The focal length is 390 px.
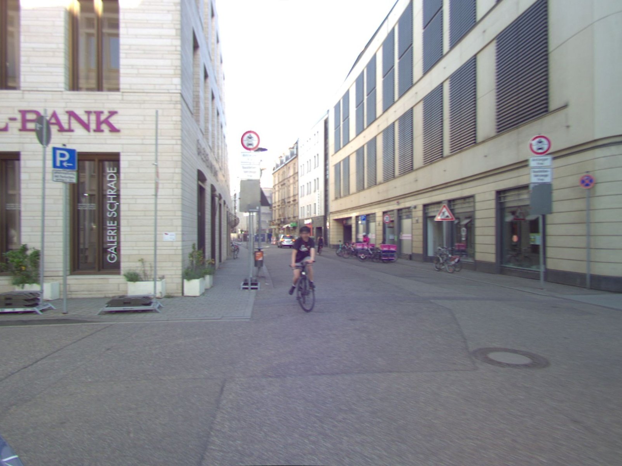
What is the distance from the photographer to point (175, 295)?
31.1ft

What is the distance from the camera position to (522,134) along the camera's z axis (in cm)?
1516

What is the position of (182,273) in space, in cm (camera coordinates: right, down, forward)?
(-324, 101, 962)

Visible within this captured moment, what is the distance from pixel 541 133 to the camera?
46.3 feet

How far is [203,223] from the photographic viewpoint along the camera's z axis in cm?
1387

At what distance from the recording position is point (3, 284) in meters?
9.00

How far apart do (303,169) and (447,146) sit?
1643 inches

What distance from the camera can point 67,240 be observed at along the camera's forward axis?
930 centimetres

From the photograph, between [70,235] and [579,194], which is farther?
[579,194]

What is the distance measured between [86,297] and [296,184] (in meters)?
56.8

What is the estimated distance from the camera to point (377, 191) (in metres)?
32.6

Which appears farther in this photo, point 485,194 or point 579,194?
point 485,194

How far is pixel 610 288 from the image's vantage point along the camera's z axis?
11.5 m

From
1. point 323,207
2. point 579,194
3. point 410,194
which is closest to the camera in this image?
point 579,194

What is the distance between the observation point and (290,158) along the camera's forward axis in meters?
69.8

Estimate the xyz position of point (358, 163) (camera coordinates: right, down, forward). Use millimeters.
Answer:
(4517, -6490, 37505)

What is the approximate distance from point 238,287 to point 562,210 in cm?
1080

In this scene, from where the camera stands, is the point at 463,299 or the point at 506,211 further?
the point at 506,211

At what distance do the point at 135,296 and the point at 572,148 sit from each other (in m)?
13.7

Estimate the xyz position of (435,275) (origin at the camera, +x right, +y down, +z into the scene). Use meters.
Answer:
(5.47, 1.81, 17.47)

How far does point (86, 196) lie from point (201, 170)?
415cm

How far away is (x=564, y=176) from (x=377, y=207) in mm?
19718

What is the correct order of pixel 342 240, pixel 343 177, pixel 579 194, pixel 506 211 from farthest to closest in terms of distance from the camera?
pixel 342 240 > pixel 343 177 > pixel 506 211 > pixel 579 194
